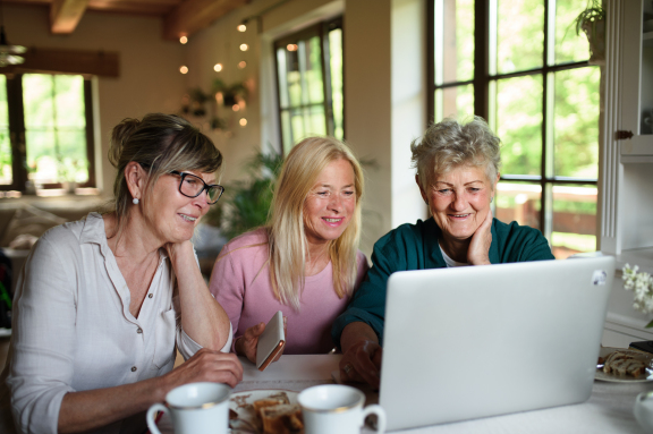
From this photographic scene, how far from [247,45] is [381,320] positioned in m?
4.58

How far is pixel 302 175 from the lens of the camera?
169 centimetres

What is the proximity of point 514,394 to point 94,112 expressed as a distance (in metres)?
6.92

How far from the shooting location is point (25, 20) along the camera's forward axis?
6424 mm

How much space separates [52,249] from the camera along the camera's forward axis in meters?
1.19

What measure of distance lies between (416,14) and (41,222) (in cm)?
399

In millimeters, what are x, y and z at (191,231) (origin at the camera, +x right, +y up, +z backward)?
(-325, -35, -1324)

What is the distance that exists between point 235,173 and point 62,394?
5171 mm

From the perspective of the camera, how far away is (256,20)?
203 inches

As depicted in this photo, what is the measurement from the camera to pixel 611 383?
108cm

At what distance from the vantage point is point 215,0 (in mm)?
5081

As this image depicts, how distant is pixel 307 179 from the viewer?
169 centimetres

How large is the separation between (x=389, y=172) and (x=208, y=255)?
2114mm

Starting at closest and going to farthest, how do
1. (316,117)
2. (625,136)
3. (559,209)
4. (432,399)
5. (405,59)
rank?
(432,399) → (625,136) → (559,209) → (405,59) → (316,117)

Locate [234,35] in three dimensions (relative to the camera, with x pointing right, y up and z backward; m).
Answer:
(-0.96, 1.88, -5.74)

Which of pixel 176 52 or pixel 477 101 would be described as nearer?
pixel 477 101

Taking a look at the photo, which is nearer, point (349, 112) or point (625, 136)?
point (625, 136)

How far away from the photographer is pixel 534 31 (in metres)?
2.72

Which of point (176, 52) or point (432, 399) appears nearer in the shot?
point (432, 399)

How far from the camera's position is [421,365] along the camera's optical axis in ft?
2.76

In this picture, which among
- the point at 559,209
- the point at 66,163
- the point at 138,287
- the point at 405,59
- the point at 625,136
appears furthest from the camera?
the point at 66,163

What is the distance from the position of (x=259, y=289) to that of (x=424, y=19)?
2.36 metres

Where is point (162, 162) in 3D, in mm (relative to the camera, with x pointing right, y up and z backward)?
(-383, 127, -1290)
